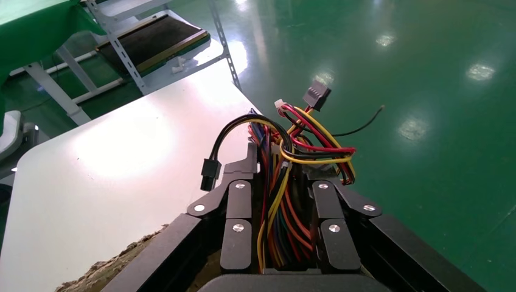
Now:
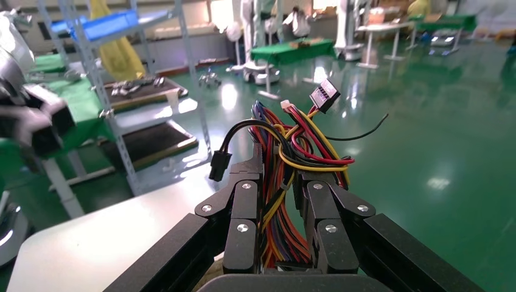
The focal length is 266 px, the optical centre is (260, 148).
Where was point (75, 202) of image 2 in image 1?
[83, 114]
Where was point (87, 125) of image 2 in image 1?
[60, 12]
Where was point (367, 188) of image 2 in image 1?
[413, 76]
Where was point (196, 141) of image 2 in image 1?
[206, 33]
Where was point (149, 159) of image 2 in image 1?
[155, 59]
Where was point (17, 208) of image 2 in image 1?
[36, 127]
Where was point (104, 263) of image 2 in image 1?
[110, 176]
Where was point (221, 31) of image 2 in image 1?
out of view
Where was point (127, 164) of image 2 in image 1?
[128, 65]
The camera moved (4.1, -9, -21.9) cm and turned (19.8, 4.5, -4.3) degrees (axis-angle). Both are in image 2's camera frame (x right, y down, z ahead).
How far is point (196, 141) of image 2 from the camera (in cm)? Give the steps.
In image 1: (206, 33)
Lens distortion: small
With the camera's turn undone = (206, 33) rotated by (-19.8, -4.5, 4.3) degrees = (194, 126)
Parallax in y = 126 - 141 = -15 px
Pixels from centre = 126 - 148 = -22 px
Depth = (focal length * move down - pixels from centre * move ahead) / parallax = (266 * (-9) - (-22) * (-21.9)) / (-15) = (-2394 - 481.8) / (-15) = -2875.8 / (-15) = 191.7 cm
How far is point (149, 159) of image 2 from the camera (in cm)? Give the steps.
In image 1: (155, 59)
Lens distortion: small
With the camera's turn undone = (155, 59) rotated by (-19.8, -4.5, 4.3) degrees = (140, 145)
Parallax in y = 145 - 159 = -14 px
Pixels from centre = 145 - 148 = -3 px
Depth = (focal length * move down - pixels from centre * move ahead) / parallax = (266 * (-9) - (-3) * (-21.9)) / (-14) = (-2394 - 65.7) / (-14) = -2459.7 / (-14) = 175.7 cm
